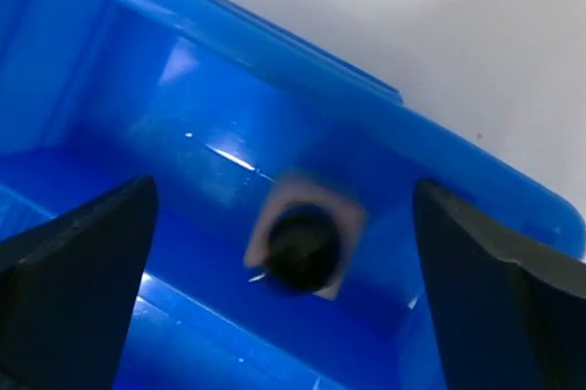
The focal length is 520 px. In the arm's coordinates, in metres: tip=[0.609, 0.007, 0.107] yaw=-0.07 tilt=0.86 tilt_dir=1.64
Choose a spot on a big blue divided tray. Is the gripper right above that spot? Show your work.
Big blue divided tray: pixel (77, 74)
Where the gripper would land: (318, 162)
Error right in the picture ≈ -0.103 m
Error up in the picture ≈ 0.038 m
Picture right, in the arm's axes = (cos(yaw), sin(yaw)) = (cos(-0.07), sin(-0.07)) = (0.998, -0.070)
Picture up, in the arm's axes = (-sin(yaw), cos(yaw)) = (0.070, 0.998)
Move = error right × picture right + error up × picture up = -0.103 × (0.998, -0.070) + 0.038 × (0.070, 0.998) = (-0.100, 0.045) m
Goal = tip + move = (0.609, 0.007) + (-0.100, 0.045) = (0.509, 0.052) m
Distance to move = √((-0.100)² + 0.045²) = 0.110 m
Lined up (within 0.02 m)? 0.110 ≥ 0.02, so no
